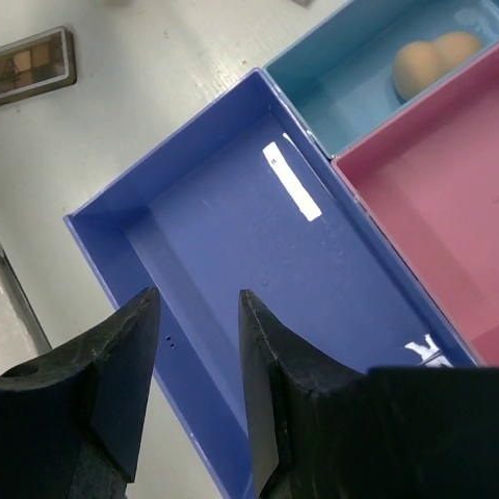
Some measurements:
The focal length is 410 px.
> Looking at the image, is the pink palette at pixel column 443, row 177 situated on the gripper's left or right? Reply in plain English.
To reach the pink palette at pixel column 443, row 177, the hand has to go right.
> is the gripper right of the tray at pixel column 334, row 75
No
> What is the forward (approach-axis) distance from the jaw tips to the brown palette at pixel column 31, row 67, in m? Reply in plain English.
The axial distance from the jaws to the brown palette at pixel column 31, row 67 is 0.294m.
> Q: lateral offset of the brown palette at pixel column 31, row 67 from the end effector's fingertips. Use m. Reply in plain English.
Measured left/right from the fingertips, the brown palette at pixel column 31, row 67 sits 0.168m left.
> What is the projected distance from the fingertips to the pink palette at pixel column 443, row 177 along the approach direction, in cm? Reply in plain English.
The remaining forward travel before the fingers are even with the pink palette at pixel column 443, row 177 is 14.0cm.
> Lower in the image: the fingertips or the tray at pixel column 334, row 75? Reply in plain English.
The fingertips are lower in the image.
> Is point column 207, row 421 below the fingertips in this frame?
Yes.
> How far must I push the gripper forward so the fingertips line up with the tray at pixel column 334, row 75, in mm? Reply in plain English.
Depth-wise, along the approach, the tray at pixel column 334, row 75 lies in front of the fingers by 216mm.
